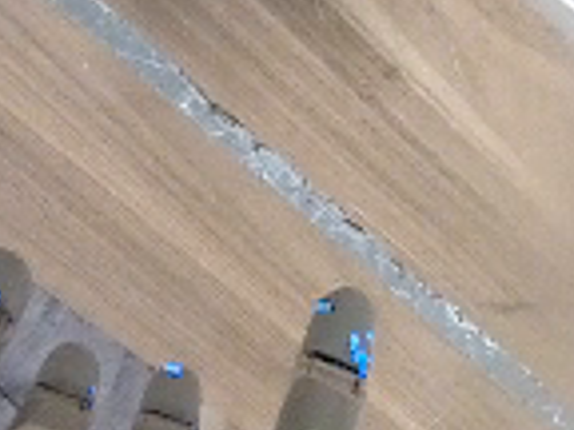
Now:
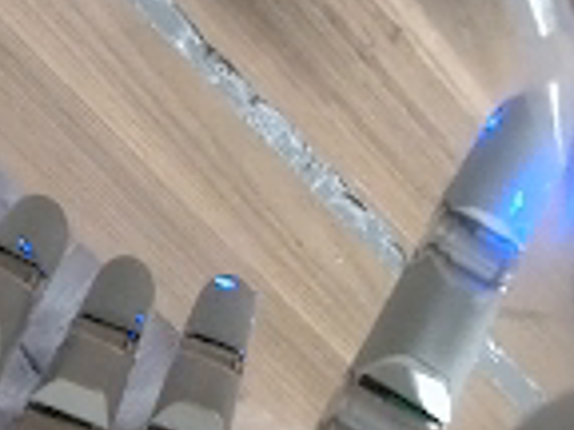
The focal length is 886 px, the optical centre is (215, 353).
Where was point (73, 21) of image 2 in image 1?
[76, 97]
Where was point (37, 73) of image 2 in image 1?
[34, 149]
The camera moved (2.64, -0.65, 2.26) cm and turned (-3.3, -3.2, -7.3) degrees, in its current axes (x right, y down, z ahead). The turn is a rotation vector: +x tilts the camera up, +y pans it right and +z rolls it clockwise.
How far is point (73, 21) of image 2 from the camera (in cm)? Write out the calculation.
In image 1: (76, 97)
Lens distortion: small, but non-square pixels can throw off triangulation
Depth ~ 28.7 cm
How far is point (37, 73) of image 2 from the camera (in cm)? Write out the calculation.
In image 1: (34, 149)
Lens distortion: small, but non-square pixels can throw off triangulation
Depth ~ 34.4 cm
